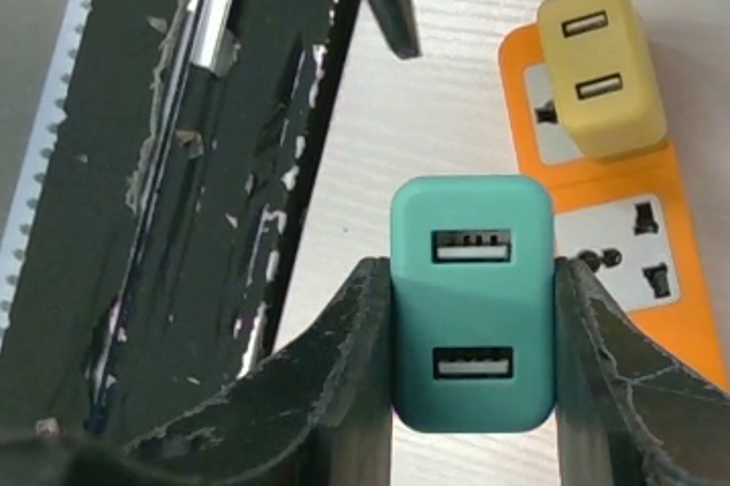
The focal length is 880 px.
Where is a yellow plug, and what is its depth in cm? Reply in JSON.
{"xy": [588, 21], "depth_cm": 23.7}
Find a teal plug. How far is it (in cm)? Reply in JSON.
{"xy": [474, 222], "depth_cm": 13.4}
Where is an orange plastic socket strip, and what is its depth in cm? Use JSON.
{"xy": [637, 181], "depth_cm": 27.0}
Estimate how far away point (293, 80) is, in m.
0.342
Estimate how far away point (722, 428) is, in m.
0.077
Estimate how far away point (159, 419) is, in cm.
33.4
